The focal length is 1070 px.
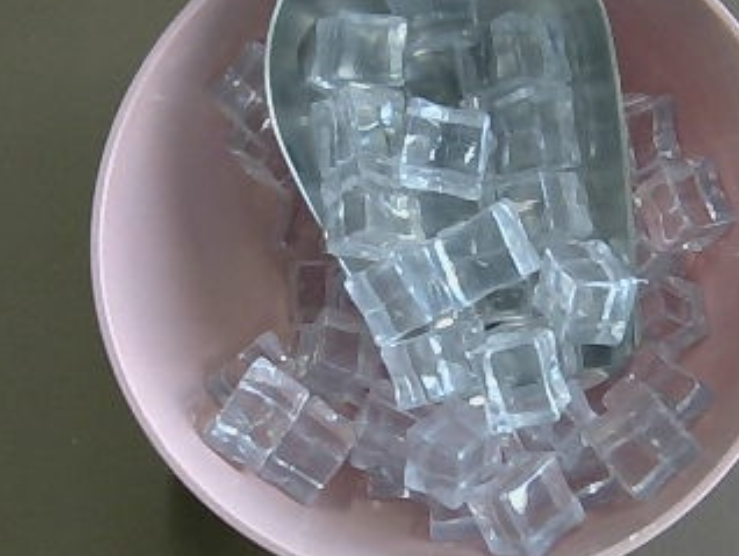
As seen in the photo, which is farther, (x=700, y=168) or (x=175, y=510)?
(x=175, y=510)

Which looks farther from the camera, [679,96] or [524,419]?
[679,96]

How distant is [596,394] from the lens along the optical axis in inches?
12.37

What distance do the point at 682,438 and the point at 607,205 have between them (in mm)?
70

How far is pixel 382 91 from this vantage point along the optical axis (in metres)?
0.32

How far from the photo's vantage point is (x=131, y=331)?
31.1cm

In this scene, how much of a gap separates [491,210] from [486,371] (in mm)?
45

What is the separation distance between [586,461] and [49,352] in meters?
0.21

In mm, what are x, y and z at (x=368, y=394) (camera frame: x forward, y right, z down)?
(329, 0, 36)

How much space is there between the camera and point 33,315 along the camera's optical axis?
0.41 m

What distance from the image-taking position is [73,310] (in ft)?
1.34

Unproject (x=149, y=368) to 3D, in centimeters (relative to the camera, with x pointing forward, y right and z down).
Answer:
(31.4, -6.3, 2.6)

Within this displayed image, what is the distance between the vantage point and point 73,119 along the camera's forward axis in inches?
16.69

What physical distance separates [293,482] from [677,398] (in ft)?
0.39

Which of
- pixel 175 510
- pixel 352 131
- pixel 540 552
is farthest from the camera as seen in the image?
pixel 175 510

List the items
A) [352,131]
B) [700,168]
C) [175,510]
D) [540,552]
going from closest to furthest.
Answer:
[540,552], [352,131], [700,168], [175,510]

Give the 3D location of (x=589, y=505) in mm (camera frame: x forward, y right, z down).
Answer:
(306, 64, 66)

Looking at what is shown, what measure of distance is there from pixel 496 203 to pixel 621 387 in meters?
0.07

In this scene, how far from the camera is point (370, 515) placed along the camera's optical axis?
0.34m

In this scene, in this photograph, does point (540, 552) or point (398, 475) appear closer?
point (540, 552)

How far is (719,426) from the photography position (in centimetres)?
29.9

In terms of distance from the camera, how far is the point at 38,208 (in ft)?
1.37

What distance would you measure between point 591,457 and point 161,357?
5.13 inches
